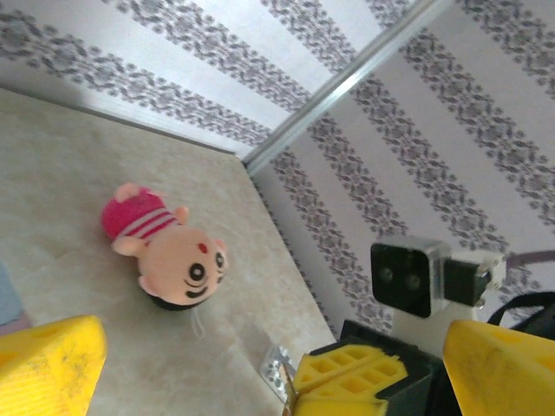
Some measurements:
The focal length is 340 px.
what is distance between pixel (x=269, y=54) and the pink plush doll at pixel (x=169, y=255) 17.6 inches
what is distance between pixel (x=84, y=127) and pixel (x=273, y=68) 14.7 inches
what is distance between pixel (x=181, y=347) and pixel (x=439, y=313) 13.1 inches
